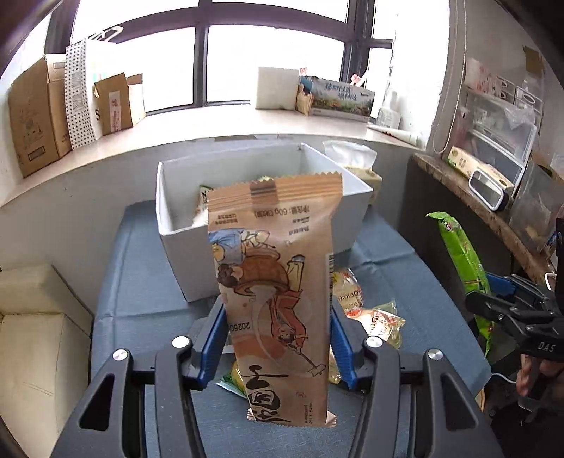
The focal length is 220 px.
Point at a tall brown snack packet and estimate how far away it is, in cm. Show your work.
Position in the image: (279, 292)
Endpoints: (220, 296), (330, 299)
Span in pixels = sqrt((330 - 220)^2 + (299 - 296)^2) = 110 px
True span: about 5.3 cm
Distance from the camera = focal length * true span / span in pixels = 220 * 5.3 / 110 = 10.6 cm
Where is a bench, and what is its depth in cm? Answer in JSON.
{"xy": [141, 282], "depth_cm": 28.0}
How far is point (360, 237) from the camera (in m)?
0.398
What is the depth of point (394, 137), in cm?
64.4
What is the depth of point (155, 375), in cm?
5.6
